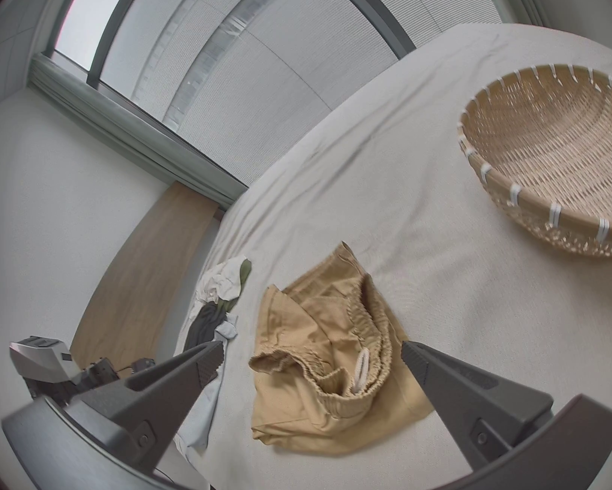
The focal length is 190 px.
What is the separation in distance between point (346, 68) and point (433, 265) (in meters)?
1.204

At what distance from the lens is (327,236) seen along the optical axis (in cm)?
37.1

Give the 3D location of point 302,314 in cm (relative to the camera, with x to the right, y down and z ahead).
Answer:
(-0.5, 9.7, 26.4)

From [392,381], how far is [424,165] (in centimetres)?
30.8

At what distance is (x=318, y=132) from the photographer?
0.805 metres

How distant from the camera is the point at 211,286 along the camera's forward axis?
2.044 feet

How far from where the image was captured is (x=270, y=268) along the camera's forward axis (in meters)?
0.480

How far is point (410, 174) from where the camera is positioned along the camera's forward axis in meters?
0.287

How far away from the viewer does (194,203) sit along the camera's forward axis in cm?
128.7

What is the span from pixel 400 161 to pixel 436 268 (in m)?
0.227

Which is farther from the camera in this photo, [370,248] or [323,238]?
[323,238]

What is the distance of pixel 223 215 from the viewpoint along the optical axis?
1459 mm

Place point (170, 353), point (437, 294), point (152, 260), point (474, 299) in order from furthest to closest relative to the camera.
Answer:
point (152, 260)
point (170, 353)
point (437, 294)
point (474, 299)

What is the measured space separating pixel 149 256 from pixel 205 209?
21.85 inches

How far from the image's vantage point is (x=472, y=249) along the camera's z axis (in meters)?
0.163

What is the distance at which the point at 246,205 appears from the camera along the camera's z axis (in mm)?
1056

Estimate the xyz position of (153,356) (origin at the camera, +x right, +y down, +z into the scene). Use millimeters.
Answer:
(-734, 528, 698)

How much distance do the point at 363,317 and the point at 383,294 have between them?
6.5 centimetres

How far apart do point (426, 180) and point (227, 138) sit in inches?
51.06

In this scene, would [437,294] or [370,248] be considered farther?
[370,248]

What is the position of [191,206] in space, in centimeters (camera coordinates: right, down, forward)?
(-81.8, -27.2, 126.2)

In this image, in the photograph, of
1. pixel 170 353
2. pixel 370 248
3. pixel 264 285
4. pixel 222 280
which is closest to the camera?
pixel 370 248

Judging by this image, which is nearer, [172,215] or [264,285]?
[264,285]
